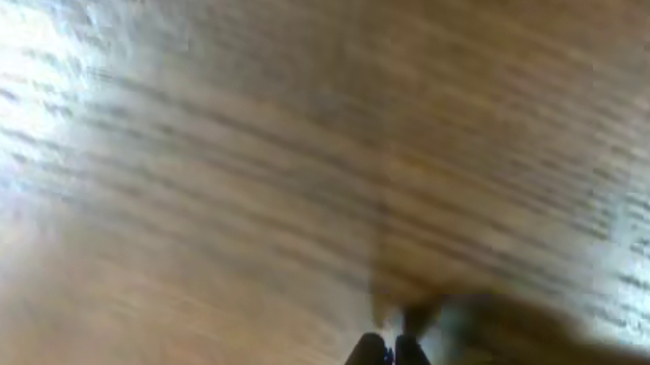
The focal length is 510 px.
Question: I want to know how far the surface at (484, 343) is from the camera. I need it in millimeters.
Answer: It's roughly 93mm from the lens.

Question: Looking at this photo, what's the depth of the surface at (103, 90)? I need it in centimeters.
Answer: It's roughly 8.5cm from the lens.

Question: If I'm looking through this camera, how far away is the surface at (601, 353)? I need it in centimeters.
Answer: Roughly 8.7cm from the viewpoint.

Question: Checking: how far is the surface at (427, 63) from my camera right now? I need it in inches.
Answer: About 2.6in from the camera.

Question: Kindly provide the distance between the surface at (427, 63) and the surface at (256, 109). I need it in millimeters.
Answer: Straight line: 27mm.

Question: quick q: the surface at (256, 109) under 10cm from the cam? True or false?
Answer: True

